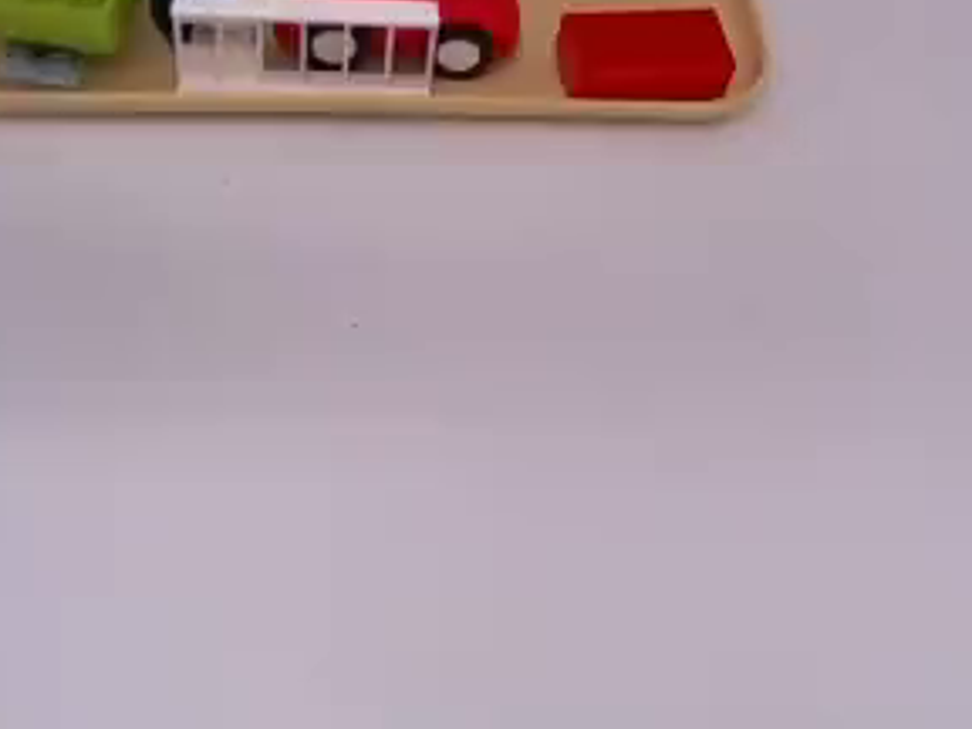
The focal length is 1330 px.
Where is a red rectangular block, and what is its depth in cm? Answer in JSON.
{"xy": [615, 52], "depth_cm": 51.3}
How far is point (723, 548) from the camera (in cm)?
42.5
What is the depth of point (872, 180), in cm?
52.2
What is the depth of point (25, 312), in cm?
44.7
